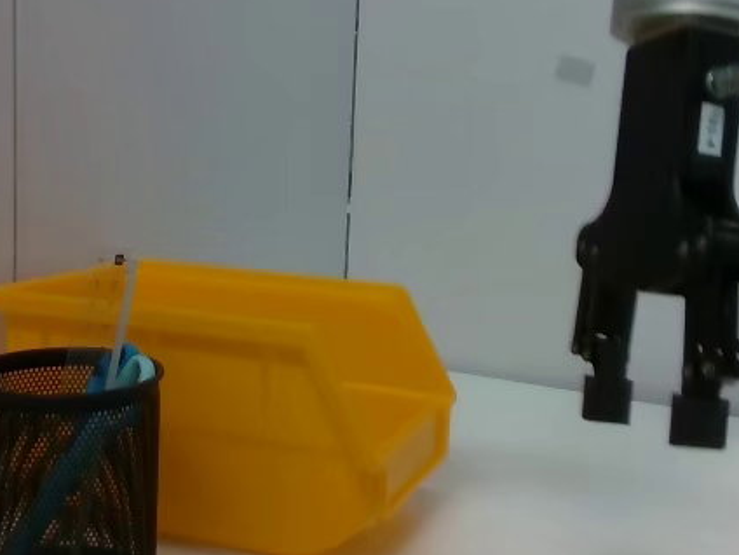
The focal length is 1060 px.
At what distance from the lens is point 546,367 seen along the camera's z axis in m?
0.911

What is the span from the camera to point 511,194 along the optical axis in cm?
90.4

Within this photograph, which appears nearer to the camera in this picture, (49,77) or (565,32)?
(49,77)

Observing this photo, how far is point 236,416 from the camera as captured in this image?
1.689ft

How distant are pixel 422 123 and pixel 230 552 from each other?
1.610ft

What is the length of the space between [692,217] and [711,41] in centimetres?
7.1

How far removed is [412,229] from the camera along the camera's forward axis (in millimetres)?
943

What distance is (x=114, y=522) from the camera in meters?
0.447

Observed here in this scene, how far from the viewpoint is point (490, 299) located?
923 mm

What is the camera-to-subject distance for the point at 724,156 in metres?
0.425

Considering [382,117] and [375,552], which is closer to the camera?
[375,552]

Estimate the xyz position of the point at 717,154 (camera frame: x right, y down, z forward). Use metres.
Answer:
(0.138, -0.049, 0.424)

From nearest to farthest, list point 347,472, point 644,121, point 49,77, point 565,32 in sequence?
1. point 644,121
2. point 347,472
3. point 49,77
4. point 565,32

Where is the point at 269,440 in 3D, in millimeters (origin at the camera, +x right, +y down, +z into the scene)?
(-48, 78, 511)

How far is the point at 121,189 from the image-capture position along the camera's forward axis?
2.234ft

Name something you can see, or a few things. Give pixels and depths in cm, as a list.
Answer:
- yellow bin (277,398): 50.4 cm
- pen holder (61,522): 43.6 cm

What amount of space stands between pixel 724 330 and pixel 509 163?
1.615 feet

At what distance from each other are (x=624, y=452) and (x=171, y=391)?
34.8 cm
